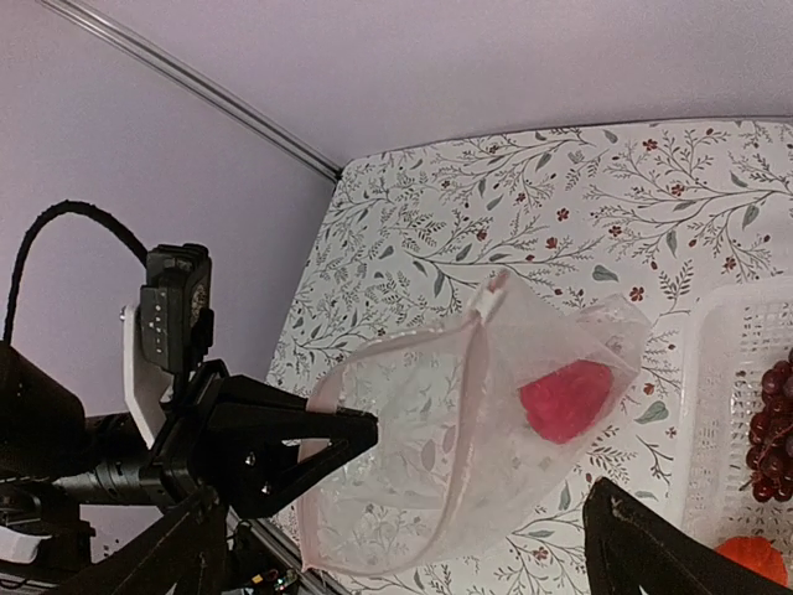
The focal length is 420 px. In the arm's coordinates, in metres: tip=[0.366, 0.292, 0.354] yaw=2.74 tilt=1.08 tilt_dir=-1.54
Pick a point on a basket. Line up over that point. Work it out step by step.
Basket: at (741, 325)
Going straight down, the gripper lands at: (631, 479)
Gap right in the picture ≈ 0.128 m
Gap up in the picture ≈ 0.098 m
Picture right, in the arm's axes = (cos(yaw), sin(yaw)) = (cos(2.74), sin(2.74)) = (-0.920, 0.391)
Picture up, in the arm's axes = (-sin(yaw), cos(yaw)) = (-0.391, -0.920)
Move = gap right × picture right + gap up × picture up = 0.128 × (-0.920, 0.391) + 0.098 × (-0.391, -0.920) = (-0.156, -0.040) m
New position = tip + move = (0.366, 0.292) + (-0.156, -0.040) = (0.210, 0.252) m
Distance to move = √((-0.156)² + (-0.040)²) = 0.161 m
Lined up before moving (within 0.02 m)? 0.161 ≥ 0.02, so no
